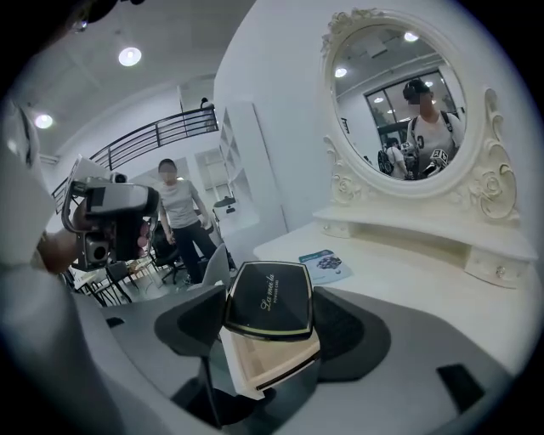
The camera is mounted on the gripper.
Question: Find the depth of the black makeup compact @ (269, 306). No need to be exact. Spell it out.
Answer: Ten centimetres.

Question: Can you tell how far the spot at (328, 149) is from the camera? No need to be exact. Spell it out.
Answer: Forty-nine centimetres.

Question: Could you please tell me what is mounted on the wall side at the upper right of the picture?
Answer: It is an oval mirror in an ornate white frame.

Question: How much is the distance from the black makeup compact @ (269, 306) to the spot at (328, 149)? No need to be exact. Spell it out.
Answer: Sixty-one centimetres.

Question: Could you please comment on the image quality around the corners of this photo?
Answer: Dark, with wide-angle vignetting.

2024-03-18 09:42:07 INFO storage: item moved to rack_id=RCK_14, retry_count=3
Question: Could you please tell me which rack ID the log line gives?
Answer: RCK_14

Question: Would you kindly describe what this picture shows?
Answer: A gripper holds a black and cream case near a white vanity table with a mirror, while a person stands in the background of a bright room with a railing above.

